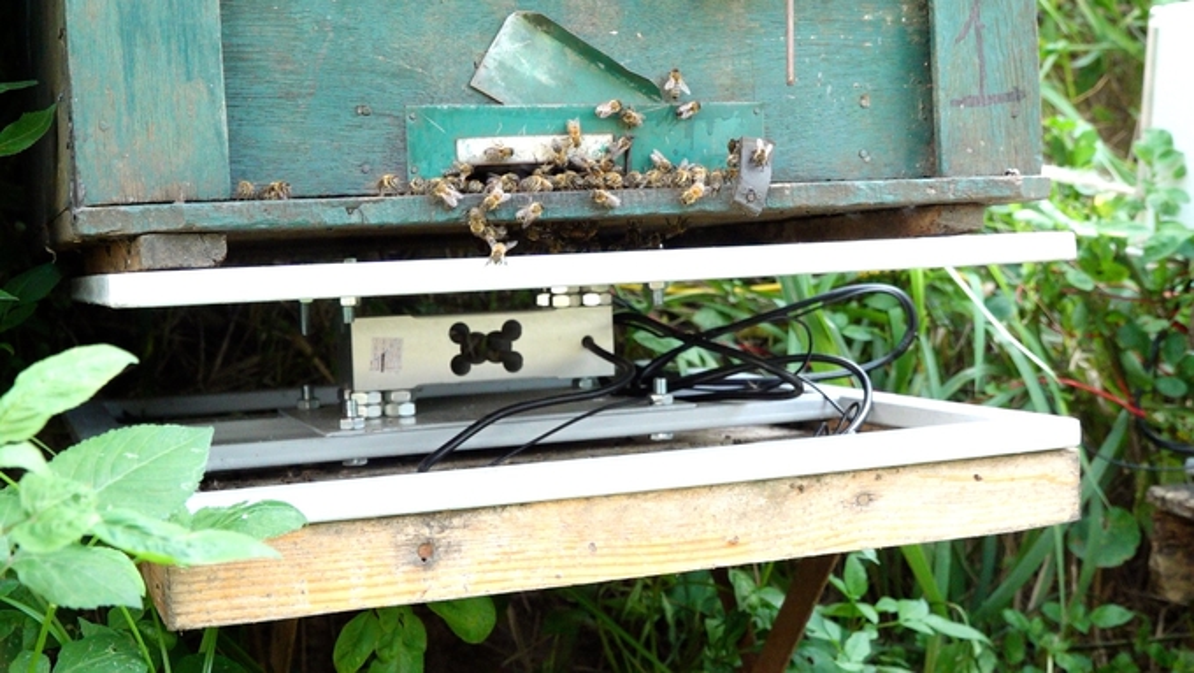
Question: What's the camera's distance to the white metal block?
Answer: I'd say 120.1 cm.

Question: Which is the more distant of the wooden support beam seen at [615, 536] and the cable bundle?
Answer: the cable bundle

Question: Checking: how far is the white plastic strip seen at [564, 267] from my camera right now?
Answer: The camera is 100.7 cm from the white plastic strip seen at [564, 267].

Question: Distance of the wooden plank seen at [552, 204] relative to the wooden support beam seen at [615, 536]?
Answer: It's about 17.7 cm.

Question: In terms of distance to the camera, which is greater: point [553, 338] or point [281, 28]?
Answer: Point [553, 338] is the farther one.

Question: I'm trying to figure out how much farther back point [1094, 282] is than the wooden plank seen at [552, 204]. Any idea?
Answer: Point [1094, 282] is 52.7 cm farther back.

